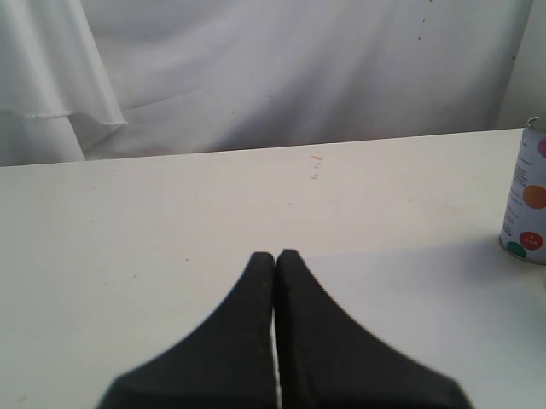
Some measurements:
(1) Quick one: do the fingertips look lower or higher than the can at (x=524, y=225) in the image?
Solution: lower
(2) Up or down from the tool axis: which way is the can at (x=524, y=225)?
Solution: down
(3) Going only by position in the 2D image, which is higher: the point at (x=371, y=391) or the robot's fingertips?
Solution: the robot's fingertips
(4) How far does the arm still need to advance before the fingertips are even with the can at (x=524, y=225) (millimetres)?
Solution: 268
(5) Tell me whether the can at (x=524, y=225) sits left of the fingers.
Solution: no
